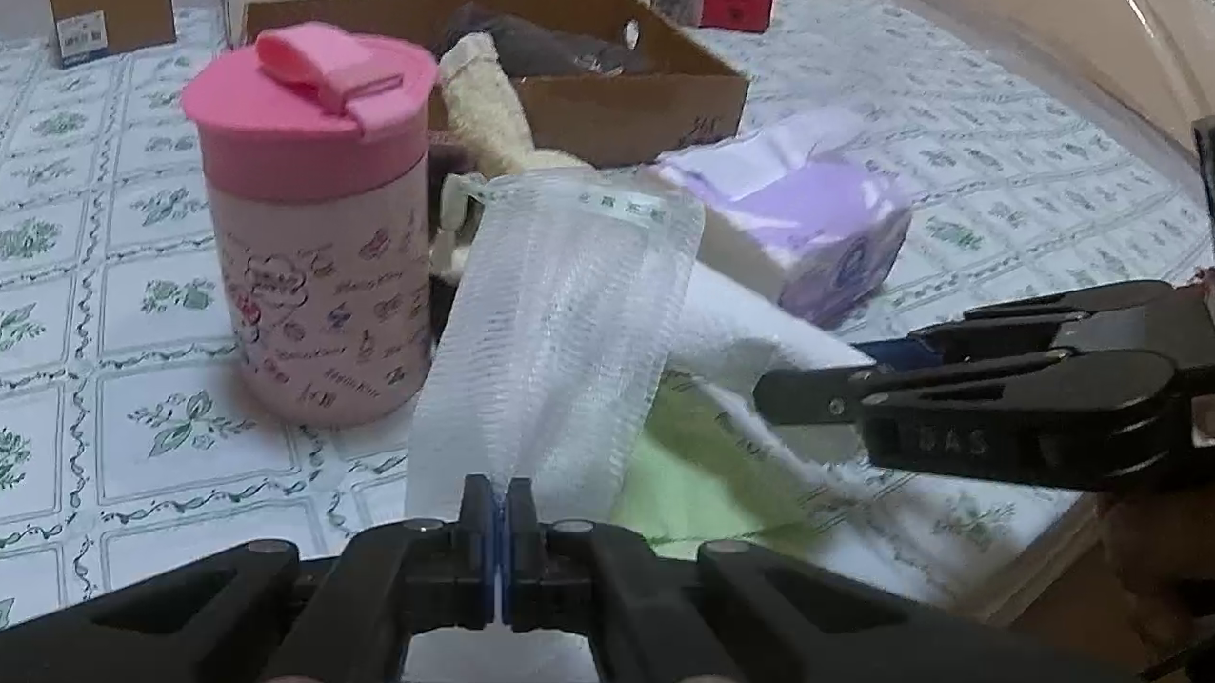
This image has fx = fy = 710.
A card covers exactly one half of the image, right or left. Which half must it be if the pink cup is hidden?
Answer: left
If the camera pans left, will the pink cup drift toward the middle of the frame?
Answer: yes
